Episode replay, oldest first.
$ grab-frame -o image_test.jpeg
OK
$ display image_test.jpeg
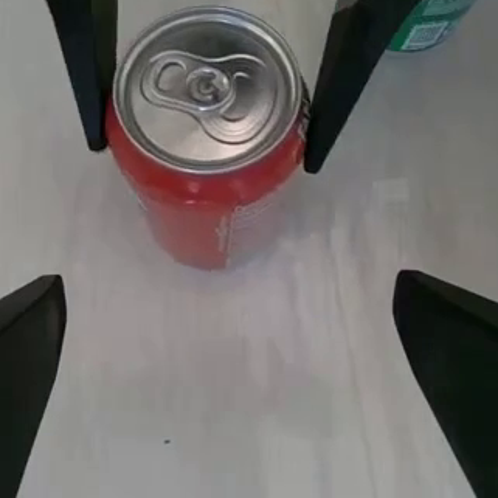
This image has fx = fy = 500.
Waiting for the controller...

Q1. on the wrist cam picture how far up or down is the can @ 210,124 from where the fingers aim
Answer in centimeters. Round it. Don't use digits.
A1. Up by three centimetres

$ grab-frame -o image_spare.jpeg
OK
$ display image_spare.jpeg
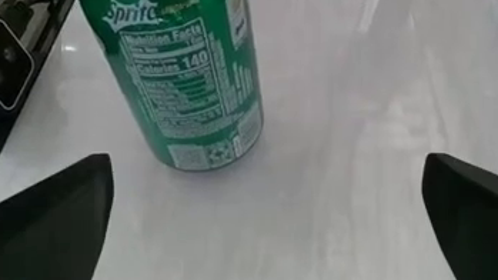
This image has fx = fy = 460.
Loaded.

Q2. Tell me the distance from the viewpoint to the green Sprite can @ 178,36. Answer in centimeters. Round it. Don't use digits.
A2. Sixteen centimetres

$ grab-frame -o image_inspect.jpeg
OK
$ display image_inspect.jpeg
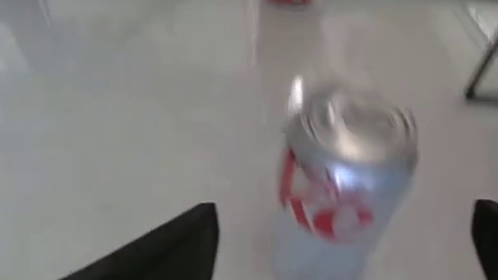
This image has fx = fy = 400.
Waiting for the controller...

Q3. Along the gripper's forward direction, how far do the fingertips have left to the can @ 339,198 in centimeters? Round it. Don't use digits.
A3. Seven centimetres

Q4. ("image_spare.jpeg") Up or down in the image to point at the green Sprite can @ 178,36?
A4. Up

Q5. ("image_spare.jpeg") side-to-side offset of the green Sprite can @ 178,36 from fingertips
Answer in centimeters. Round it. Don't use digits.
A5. Left by three centimetres

